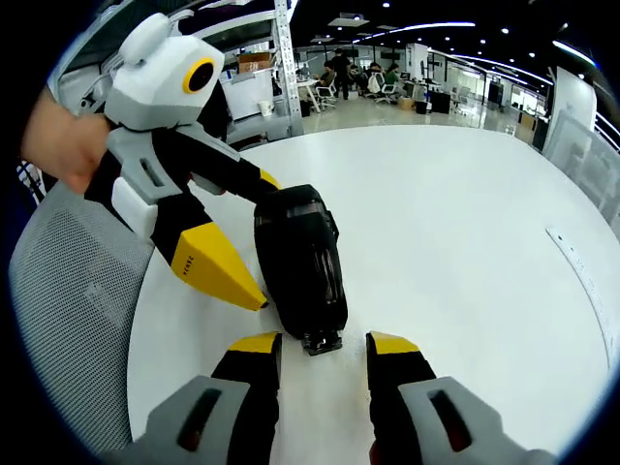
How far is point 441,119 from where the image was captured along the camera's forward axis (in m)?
2.977

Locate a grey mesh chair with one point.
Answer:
(77, 310)

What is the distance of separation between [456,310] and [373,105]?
4857mm

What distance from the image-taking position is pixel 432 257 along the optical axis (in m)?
0.173

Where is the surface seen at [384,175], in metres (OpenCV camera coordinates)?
(0.096, -0.090, 0.278)

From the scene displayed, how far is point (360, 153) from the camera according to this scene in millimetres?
338

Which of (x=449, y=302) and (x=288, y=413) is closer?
(x=288, y=413)

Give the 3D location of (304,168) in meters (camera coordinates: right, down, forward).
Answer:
(-0.021, -0.113, 0.320)

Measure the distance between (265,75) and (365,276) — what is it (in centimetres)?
114.9

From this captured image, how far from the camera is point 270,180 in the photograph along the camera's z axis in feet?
0.605

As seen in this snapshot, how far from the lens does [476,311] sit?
128mm

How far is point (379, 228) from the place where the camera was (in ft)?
0.682

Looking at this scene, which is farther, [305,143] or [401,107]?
[401,107]

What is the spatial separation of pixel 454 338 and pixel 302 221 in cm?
14.2

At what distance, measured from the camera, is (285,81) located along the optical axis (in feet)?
2.259

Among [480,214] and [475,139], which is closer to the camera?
[480,214]

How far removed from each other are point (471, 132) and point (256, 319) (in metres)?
0.725

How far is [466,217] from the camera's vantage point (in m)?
0.203
